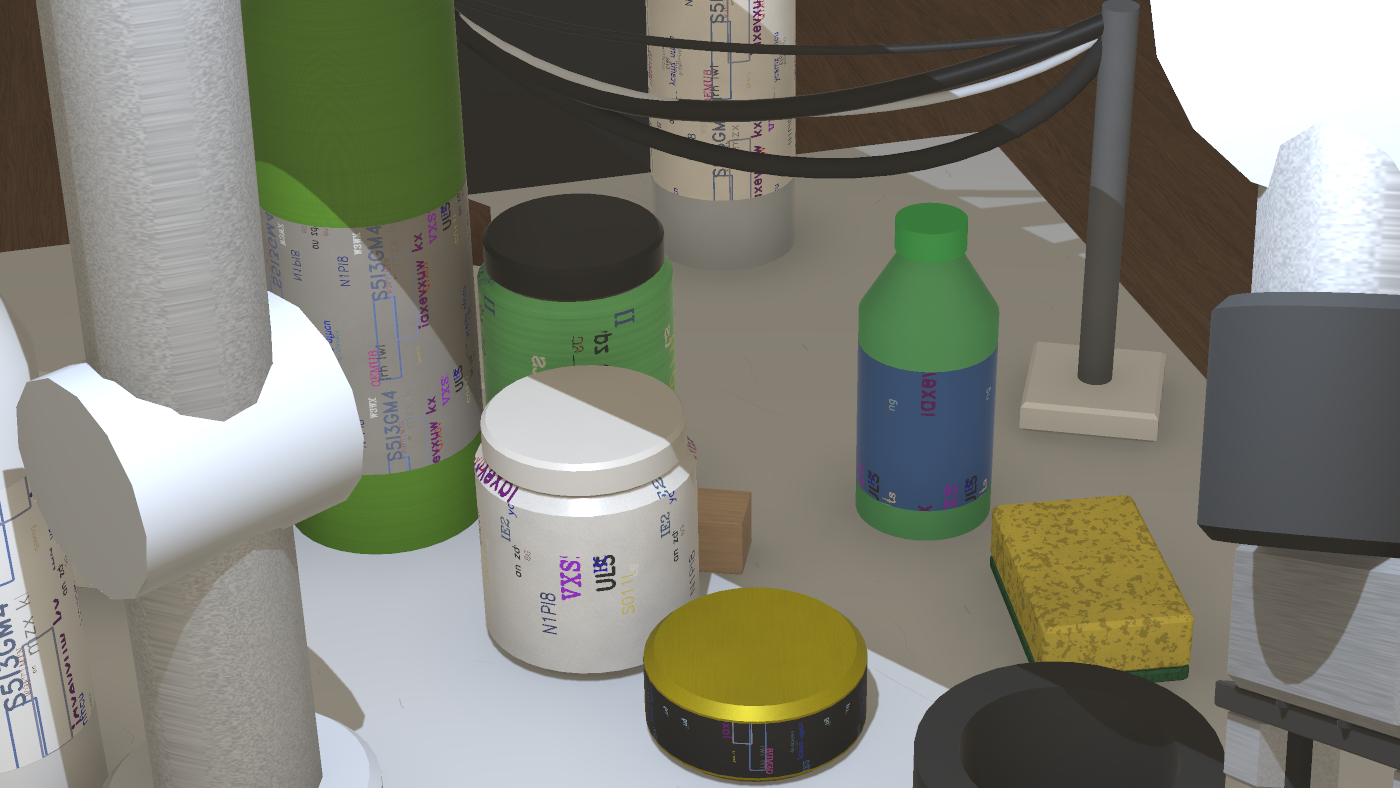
depth of the point at (845, 143)
Reply in plain English.
From where the picture was taken, the point at (845, 143) is about 3055 mm away.
I want to know how far the can at pixel (755, 684) is from the camera. Reply in plain English.
Along the camera's viewing axis, the can at pixel (755, 684) is 910 mm out.
How far does the cube at pixel (724, 530) lie from the point of view of this shot? Reply in plain English.
The camera sees the cube at pixel (724, 530) at a depth of 1026 mm.
So how far is the point at (390, 22) from the cube at pixel (724, 530)? Reply in plain English.
The distance from the point at (390, 22) to the cube at pixel (724, 530) is 251 mm.
what is distance of the jar at pixel (585, 516) to the camera
Reply in plain English.
The z-distance from the camera to the jar at pixel (585, 516) is 931 mm.
what is distance of the sponge at pixel (1091, 587) to the camera
Reply in plain English.
Seen from the camera, the sponge at pixel (1091, 587) lies at a depth of 969 mm.
